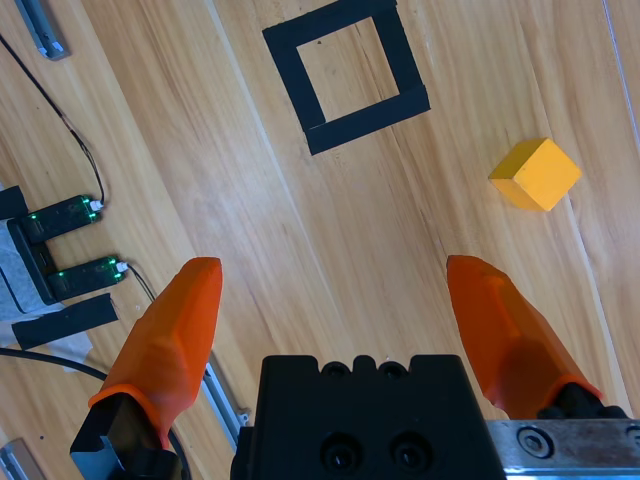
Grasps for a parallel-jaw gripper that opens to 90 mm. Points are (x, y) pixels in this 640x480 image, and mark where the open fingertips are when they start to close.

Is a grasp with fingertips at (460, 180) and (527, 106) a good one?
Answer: No

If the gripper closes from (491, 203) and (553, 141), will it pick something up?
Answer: Yes

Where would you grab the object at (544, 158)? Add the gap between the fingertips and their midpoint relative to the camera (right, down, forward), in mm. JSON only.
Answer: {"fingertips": [[498, 213], [551, 136]], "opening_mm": 73, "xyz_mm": [165, -59, 313]}

